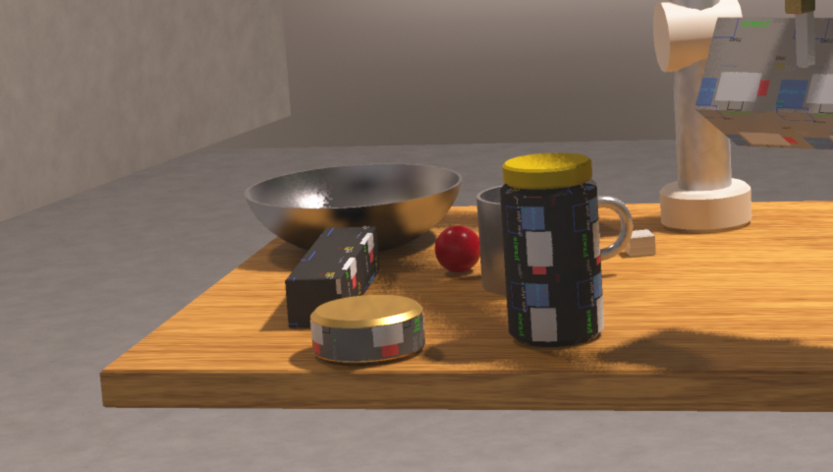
Q1. Depth reading at the jar at pixel (551, 250)? Measure in cm. Answer in a sentence.
A1. Seen from the camera, the jar at pixel (551, 250) lies at a depth of 189 cm.

Q2. How far away from the viewer does the ball at pixel (458, 249) sit? Measure in cm. Answer in a sentence.
A2. The scene depth at the ball at pixel (458, 249) is 214 cm.

Q3. Distance of the block at pixel (641, 244) relative to the box at pixel (332, 271)? Measure in cm. Answer in a sentence.
A3. The distance from the box at pixel (332, 271) to the block at pixel (641, 244) is 30 cm.

